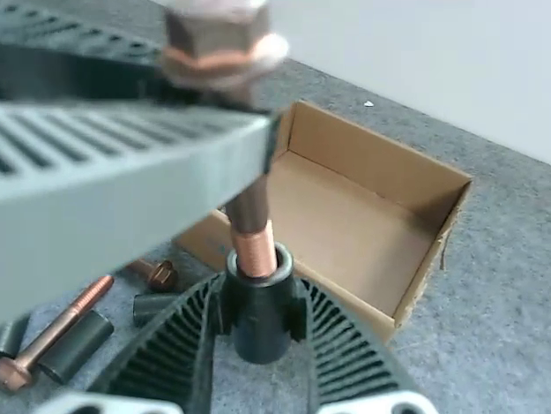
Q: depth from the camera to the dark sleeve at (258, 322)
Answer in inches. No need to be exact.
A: 4 inches or so.
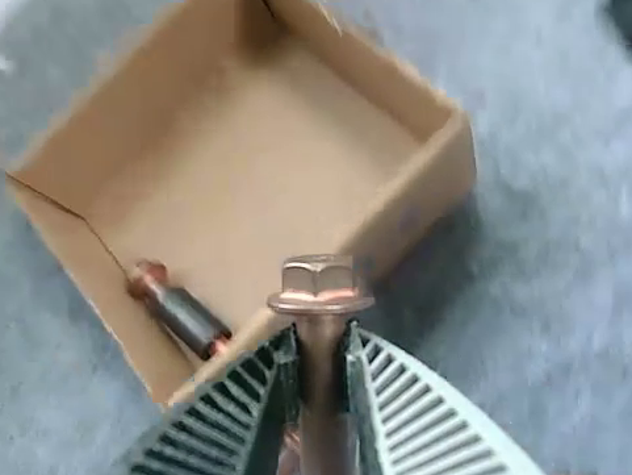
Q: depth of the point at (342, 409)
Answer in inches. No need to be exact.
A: 5 inches or so.
